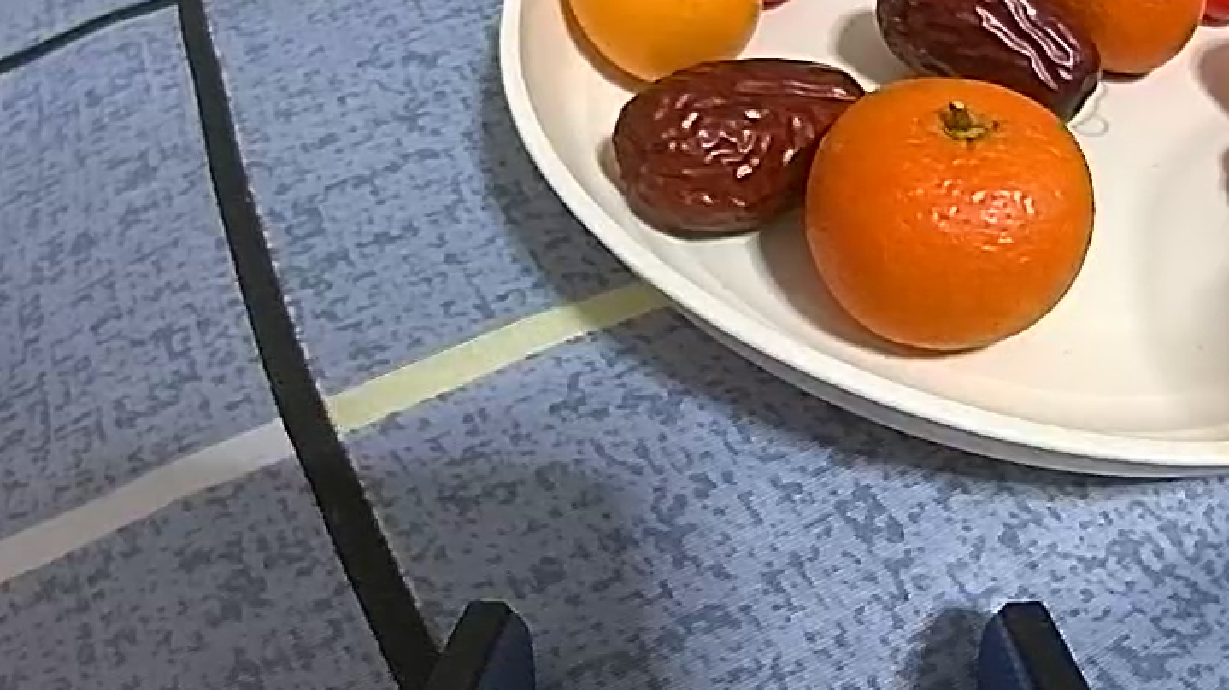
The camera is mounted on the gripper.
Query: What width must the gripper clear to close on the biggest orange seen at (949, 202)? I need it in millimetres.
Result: 38
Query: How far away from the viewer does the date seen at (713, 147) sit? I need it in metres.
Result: 0.152
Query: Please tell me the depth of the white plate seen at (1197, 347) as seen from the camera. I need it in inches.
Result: 5.9
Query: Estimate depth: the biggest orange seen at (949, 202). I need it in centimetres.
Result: 13.0
